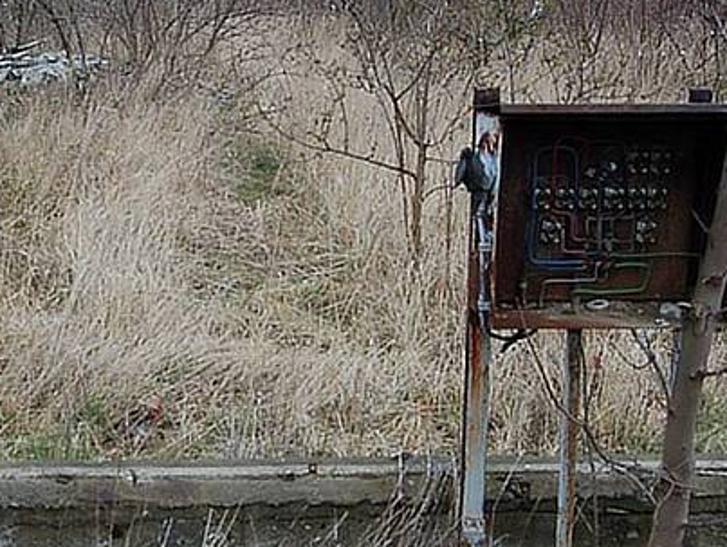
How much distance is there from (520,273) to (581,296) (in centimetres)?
14

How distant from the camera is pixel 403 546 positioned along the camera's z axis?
3.09 meters

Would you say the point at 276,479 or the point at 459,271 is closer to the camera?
the point at 276,479

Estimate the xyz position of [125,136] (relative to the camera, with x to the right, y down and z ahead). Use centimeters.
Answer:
(-132, -76, 709)

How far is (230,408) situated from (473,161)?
5.36ft

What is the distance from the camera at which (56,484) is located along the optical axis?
10.1 feet

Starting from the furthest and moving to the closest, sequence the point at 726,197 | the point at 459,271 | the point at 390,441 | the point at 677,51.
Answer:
the point at 677,51 > the point at 459,271 > the point at 390,441 > the point at 726,197

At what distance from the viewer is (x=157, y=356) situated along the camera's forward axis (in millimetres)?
4284

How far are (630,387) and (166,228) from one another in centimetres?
243

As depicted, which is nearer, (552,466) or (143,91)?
(552,466)

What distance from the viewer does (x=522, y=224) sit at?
9.14ft

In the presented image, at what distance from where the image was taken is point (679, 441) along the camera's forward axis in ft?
8.96

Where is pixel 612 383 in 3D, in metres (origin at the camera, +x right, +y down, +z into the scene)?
(0.77, 0.34, 4.03)

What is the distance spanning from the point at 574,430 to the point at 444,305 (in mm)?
2097

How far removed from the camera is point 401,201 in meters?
6.08

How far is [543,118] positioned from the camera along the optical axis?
8.90ft

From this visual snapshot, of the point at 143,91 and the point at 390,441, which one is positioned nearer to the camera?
the point at 390,441

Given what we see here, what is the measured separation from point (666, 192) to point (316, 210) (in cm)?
361

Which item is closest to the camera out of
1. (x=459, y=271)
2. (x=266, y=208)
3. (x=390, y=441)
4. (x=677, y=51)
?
(x=390, y=441)

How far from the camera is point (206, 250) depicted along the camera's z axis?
5.71 m

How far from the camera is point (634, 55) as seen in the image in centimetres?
843

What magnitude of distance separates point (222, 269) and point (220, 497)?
7.96ft

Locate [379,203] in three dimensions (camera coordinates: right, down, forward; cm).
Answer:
(7, -33, 603)
